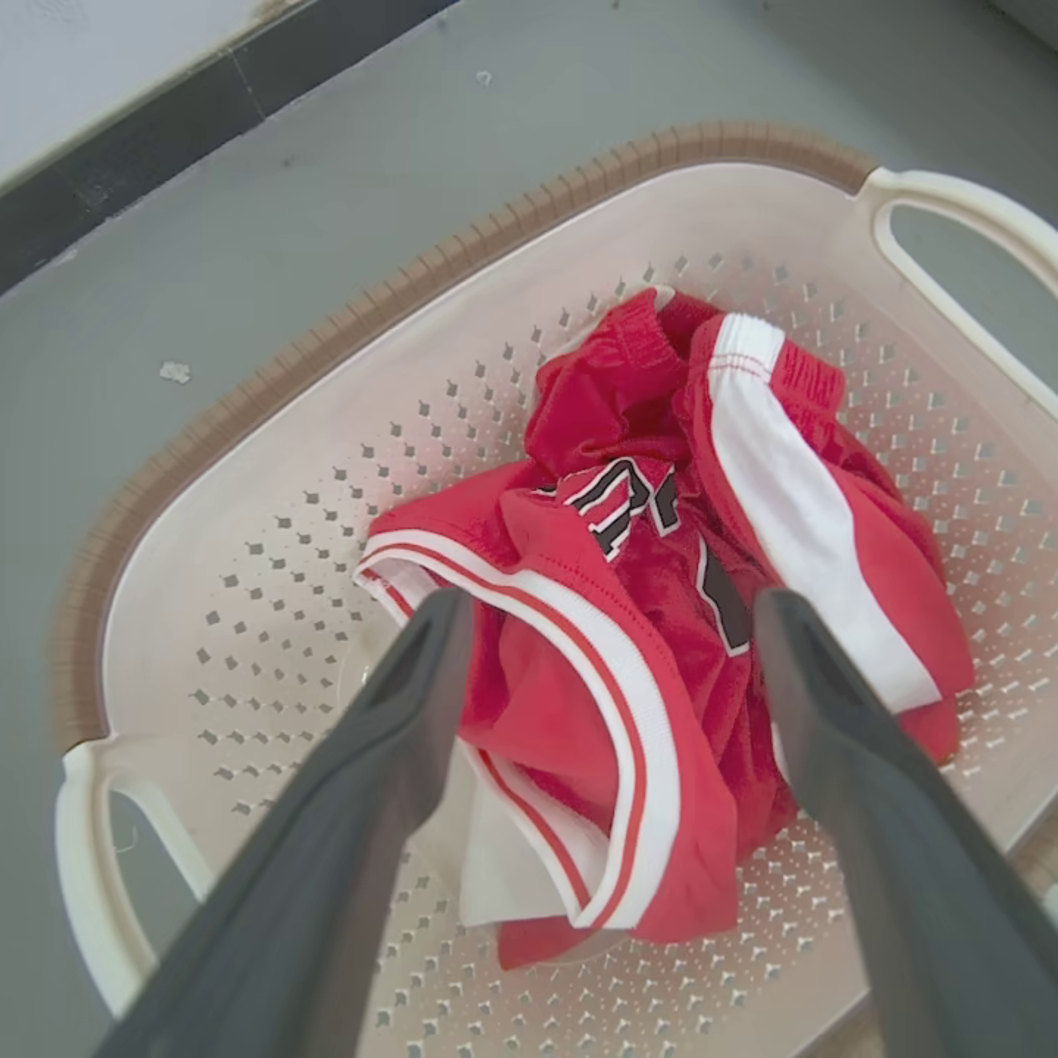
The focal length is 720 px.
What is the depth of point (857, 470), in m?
0.286
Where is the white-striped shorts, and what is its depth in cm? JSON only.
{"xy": [807, 513], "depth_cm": 21.3}
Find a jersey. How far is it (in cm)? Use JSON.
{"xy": [588, 692], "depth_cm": 20.4}
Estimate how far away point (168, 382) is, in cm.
37.1
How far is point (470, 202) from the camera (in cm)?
41.0
